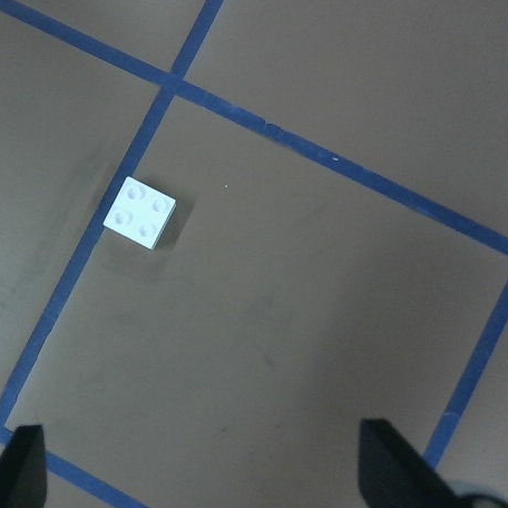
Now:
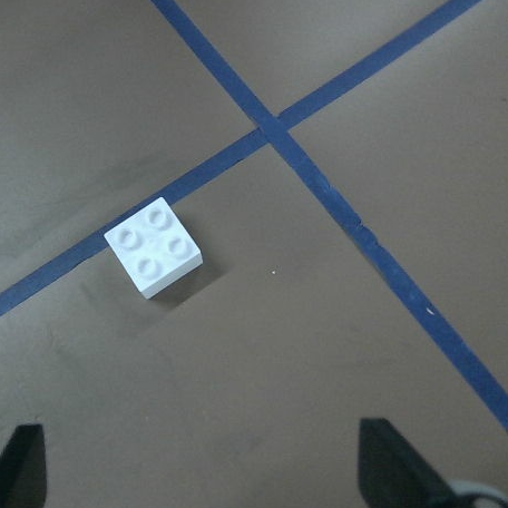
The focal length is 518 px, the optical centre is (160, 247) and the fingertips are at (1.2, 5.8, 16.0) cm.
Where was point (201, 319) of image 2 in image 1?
[195, 243]
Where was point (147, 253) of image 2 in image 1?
[140, 220]
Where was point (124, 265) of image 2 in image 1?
[128, 237]
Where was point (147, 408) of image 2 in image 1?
[192, 317]
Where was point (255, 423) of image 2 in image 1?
[265, 288]
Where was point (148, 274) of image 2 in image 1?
[150, 234]
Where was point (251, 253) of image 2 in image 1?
[205, 181]
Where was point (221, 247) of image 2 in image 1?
[184, 188]
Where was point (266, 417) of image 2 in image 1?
[270, 280]
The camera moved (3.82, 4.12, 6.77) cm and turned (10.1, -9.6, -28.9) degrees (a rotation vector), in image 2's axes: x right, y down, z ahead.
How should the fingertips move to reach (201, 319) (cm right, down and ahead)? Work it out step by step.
In image 1: (195, 243)
Lens distortion: small
Without the rotation = (195, 243) rotated by (-10.1, 9.6, 28.9) degrees = (256, 373)
Shift in x = 256 - 201 = 55 px
Pixels from centre = 256 - 160 = 96 px
Depth = (focal length * move right - pixels from centre * move ahead) / shift = (518 * 3.82 - 96 * 6.77) / 55 = (1978.76 - 649.92) / 55 = 1328.84 / 55 = 24.2 cm
Right of the camera = (x - centre x) * depth / focal length = (201 - 160) * 24.2 / 518 = 1.9 cm
Down from the camera = (y - centre y) * depth / focal length = (319 - 247) * 24.2 / 518 = 3.4 cm
From the fingertips = (right, down, depth) - fingertips = (1.9, 3.4, 24.2) - (1.2, 5.8, 16.0) = (0.7, -2.4, 8.2) cm
Would closing now pinch that exact spot? no
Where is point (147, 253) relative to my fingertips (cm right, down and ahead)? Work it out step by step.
In image 1: (140, 220)
Lens distortion: small
Without the rotation = (140, 220) rotated by (-10.1, 9.6, 28.9) degrees = (217, 324)
Shift in y = 324 - 253 = 71 px
Pixels from centre = 324 - 247 = 77 px
Depth = (focal length * move down - pixels from centre * move ahead) / shift = (518 * 4.12 - 77 * 6.77) / 71 = (2134.16 - 521.29) / 71 = 1612.87 / 71 = 22.7 cm
Right of the camera = (x - centre x) * depth / focal length = (147 - 160) * 22.7 / 518 = -0.6 cm
Down from the camera = (y - centre y) * depth / focal length = (253 - 247) * 22.7 / 518 = 0.3 cm
From the fingertips = (right, down, depth) - fingertips = (-0.6, 0.3, 22.7) - (1.2, 5.8, 16.0) = (-1.8, -5.5, 6.7) cm
Would closing now pinch that exact spot? no
